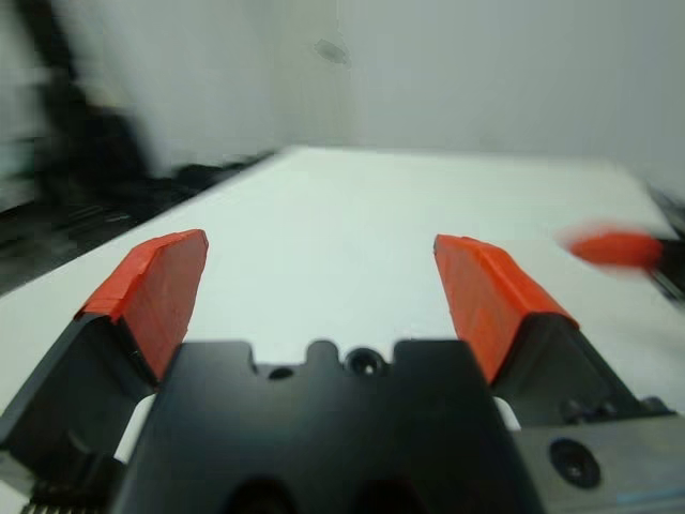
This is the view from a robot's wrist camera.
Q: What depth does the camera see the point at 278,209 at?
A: 66.1 cm
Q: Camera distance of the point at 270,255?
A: 50.0 cm
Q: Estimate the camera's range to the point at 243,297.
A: 41.3 cm
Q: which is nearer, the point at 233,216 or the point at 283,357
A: The point at 283,357
